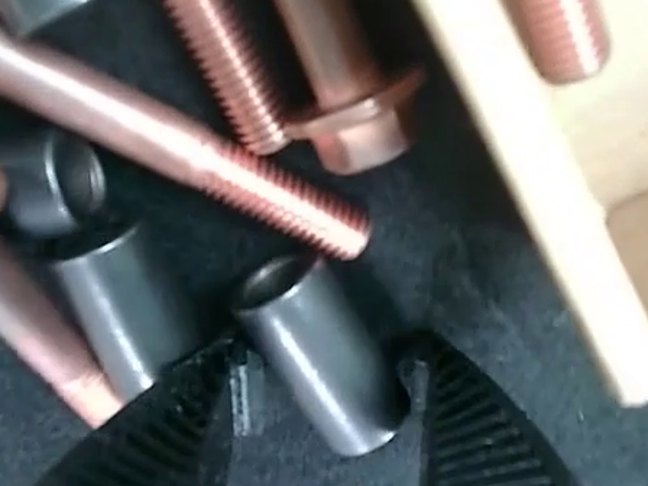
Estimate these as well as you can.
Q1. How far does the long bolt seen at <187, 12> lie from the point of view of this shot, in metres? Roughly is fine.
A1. 0.10 m

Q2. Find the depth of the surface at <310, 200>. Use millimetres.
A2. 114 mm

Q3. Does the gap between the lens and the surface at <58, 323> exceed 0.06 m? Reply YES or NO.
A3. YES

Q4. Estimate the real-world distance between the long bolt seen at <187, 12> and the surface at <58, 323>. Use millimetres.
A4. 62 mm

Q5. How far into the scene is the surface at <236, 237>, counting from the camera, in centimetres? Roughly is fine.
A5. 13 cm

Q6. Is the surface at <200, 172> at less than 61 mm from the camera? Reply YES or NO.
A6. NO

